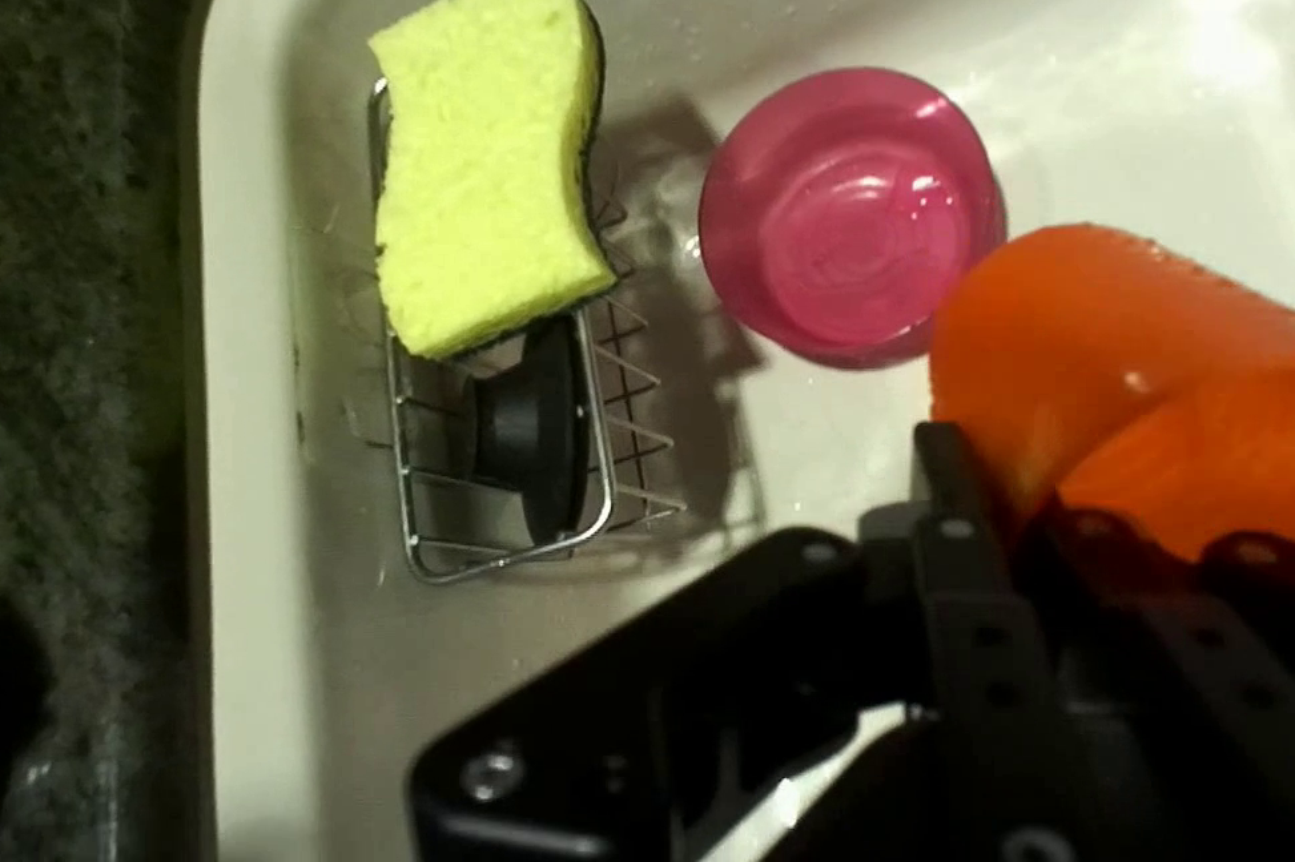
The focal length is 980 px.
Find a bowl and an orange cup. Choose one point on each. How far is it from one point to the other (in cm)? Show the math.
Bowl: at (856, 217), depth ≈ 43.0 cm
Orange cup: at (1126, 331), depth ≈ 14.7 cm
Difference across the image ≈ 7.0 cm
Depth difference = 43.0 - 14.7 = 28.3 cm
Distance = sqrt(difference across the image^2 + depth difference^2) = sqrt(7.0^2 + 28.3^2) = 29.2 cm
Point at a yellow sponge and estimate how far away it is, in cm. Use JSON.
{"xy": [486, 158], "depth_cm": 29.5}
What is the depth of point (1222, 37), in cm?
40.4
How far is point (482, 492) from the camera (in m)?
0.332
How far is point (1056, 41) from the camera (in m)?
0.428
